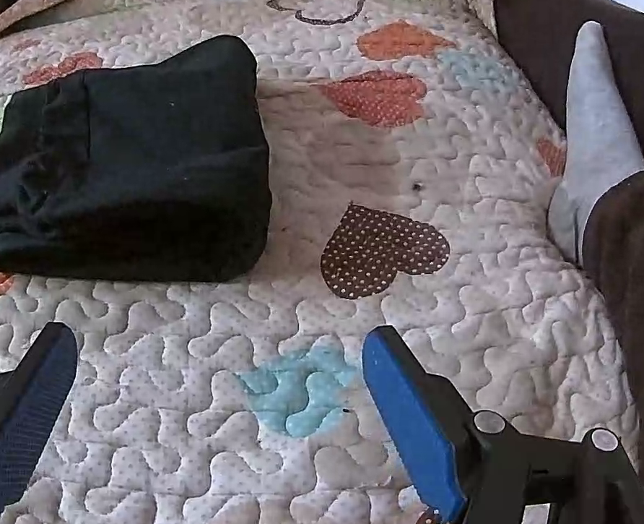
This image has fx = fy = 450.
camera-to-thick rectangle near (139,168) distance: 246 millimeters
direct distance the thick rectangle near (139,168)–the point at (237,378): 137 millimeters
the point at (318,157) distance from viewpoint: 317 millimeters
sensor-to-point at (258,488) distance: 176 millimeters
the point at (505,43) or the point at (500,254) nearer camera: The point at (500,254)
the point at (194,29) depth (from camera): 430 millimeters
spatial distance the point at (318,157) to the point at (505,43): 351 millimeters
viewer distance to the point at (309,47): 404 millimeters
